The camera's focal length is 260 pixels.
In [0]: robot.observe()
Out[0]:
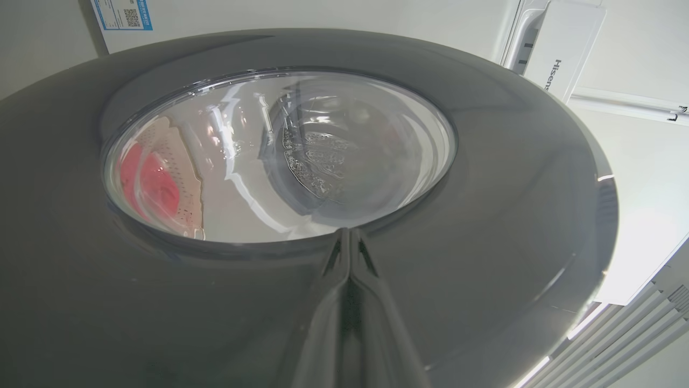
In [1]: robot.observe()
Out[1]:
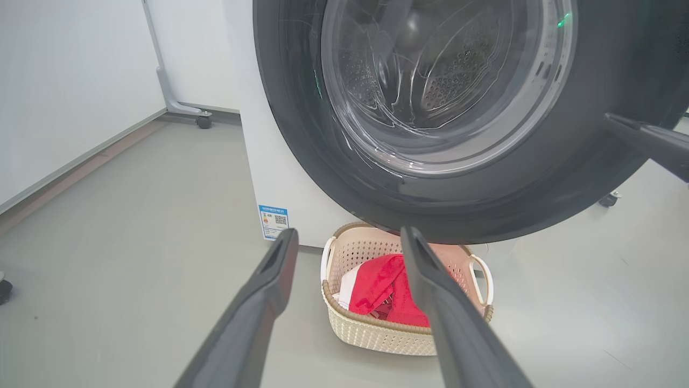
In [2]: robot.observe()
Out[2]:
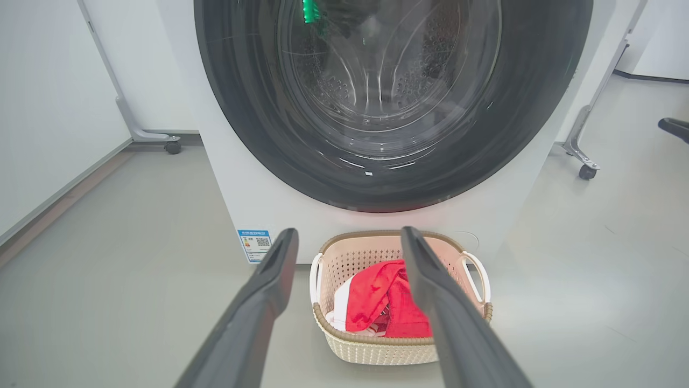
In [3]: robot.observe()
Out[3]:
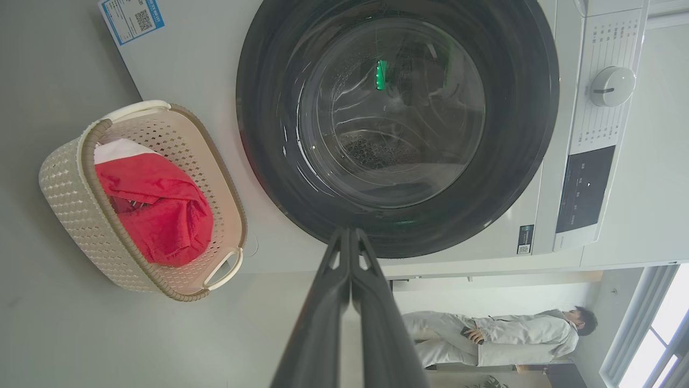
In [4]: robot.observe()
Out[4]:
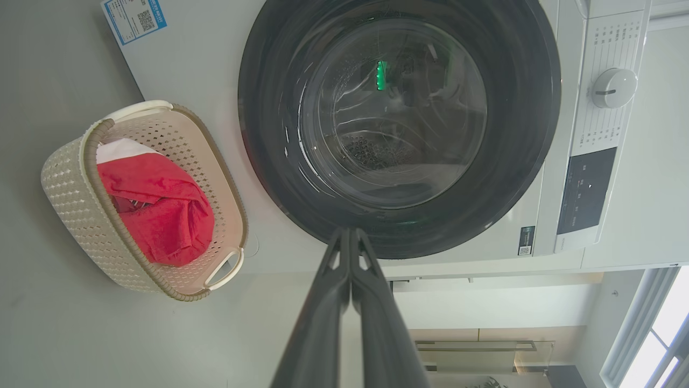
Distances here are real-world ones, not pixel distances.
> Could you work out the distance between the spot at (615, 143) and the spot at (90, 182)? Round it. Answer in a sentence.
The spot at (615, 143) and the spot at (90, 182) are 75 cm apart.
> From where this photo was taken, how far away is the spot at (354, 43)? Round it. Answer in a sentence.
Relative to the camera, the spot at (354, 43) sits at a depth of 43 cm.
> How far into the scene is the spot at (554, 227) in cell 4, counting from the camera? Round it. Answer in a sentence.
The z-distance from the camera to the spot at (554, 227) in cell 4 is 50 cm.
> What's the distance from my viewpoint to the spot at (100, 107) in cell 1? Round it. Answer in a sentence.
The picture puts the spot at (100, 107) in cell 1 at a depth of 82 cm.
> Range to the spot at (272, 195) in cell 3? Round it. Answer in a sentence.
The distance from the camera to the spot at (272, 195) in cell 3 is 49 cm.
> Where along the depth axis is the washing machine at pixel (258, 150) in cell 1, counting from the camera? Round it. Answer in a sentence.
The washing machine at pixel (258, 150) in cell 1 sits 53 cm from the camera.
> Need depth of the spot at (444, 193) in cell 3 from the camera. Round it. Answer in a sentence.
The spot at (444, 193) in cell 3 appears at a camera distance of 48 cm.
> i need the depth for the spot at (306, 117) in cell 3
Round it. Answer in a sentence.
The range from the camera to the spot at (306, 117) in cell 3 is 47 cm.
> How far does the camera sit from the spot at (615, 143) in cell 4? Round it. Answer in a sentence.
Looking through the camera, the spot at (615, 143) in cell 4 is about 41 cm away.
